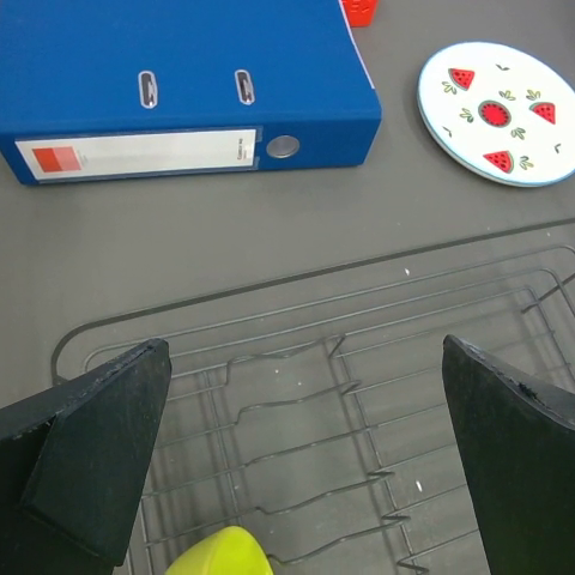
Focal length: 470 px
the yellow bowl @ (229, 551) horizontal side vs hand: left
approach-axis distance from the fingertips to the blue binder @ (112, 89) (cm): 28.0
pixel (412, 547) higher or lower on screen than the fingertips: lower
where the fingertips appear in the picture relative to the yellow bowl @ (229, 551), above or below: above
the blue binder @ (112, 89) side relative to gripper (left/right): left
